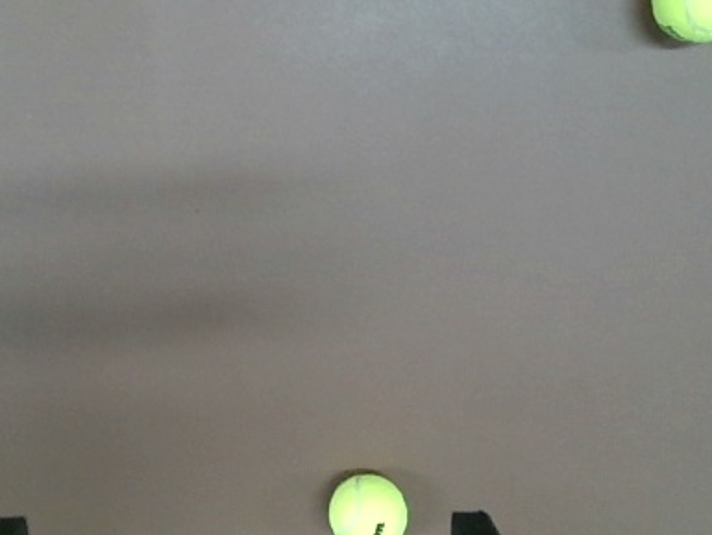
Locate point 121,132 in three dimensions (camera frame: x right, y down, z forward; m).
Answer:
(-0.191, -0.109, 0.564)

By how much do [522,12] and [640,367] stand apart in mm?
318

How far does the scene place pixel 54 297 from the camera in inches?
23.51

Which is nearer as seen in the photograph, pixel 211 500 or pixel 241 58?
pixel 241 58

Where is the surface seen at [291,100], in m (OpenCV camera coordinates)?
(-0.052, -0.132, 0.567)

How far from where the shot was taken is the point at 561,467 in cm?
66.8

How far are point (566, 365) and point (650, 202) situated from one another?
0.153 m

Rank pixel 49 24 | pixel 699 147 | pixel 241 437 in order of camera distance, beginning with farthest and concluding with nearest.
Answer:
pixel 241 437, pixel 699 147, pixel 49 24

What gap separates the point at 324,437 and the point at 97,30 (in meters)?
0.395

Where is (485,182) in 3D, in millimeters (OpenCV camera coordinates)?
(104, -69, 594)

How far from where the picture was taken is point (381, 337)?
2.047 feet

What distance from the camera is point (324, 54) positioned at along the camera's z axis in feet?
1.835

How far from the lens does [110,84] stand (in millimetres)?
554

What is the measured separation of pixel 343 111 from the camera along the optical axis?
1.877ft

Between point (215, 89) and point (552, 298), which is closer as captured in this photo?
point (215, 89)

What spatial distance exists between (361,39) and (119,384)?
0.359 meters

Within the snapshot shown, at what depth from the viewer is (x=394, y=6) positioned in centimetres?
55.3

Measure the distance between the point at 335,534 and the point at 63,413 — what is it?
265 mm

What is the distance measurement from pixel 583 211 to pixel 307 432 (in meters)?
0.302

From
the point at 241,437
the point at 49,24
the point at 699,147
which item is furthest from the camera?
the point at 241,437

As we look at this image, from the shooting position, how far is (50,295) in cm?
59.7

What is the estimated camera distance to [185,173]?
577 millimetres
